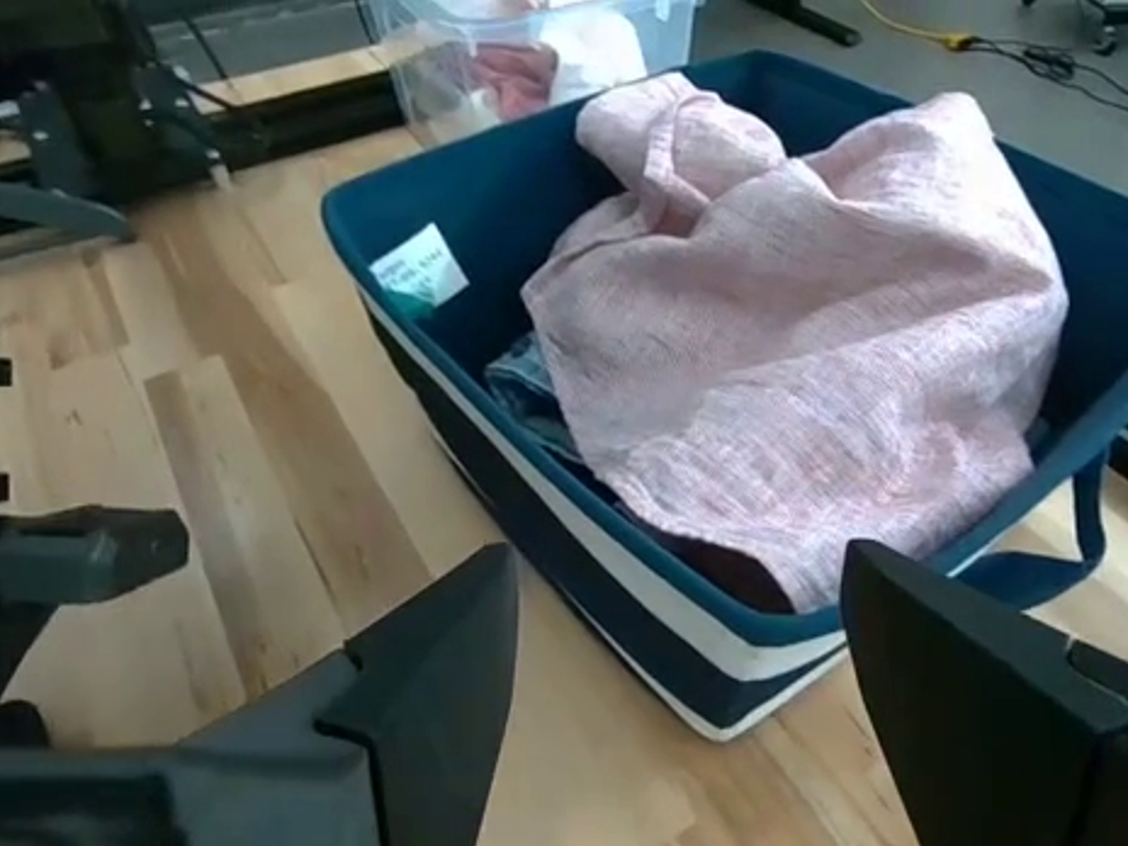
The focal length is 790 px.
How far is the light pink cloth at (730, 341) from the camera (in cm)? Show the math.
Real size: about 22.1 cm
Edges: (536, 328), (1052, 364)
Size in pixels = sqrt((1052 - 536)^2 + (364 - 328)^2) = 517 px
Distance from the camera = focal length * real size / size in pixels = 790 * 22.1 / 517 = 33.8 cm
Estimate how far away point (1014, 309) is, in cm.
28.4
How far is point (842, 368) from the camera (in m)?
0.268
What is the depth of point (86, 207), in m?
0.532
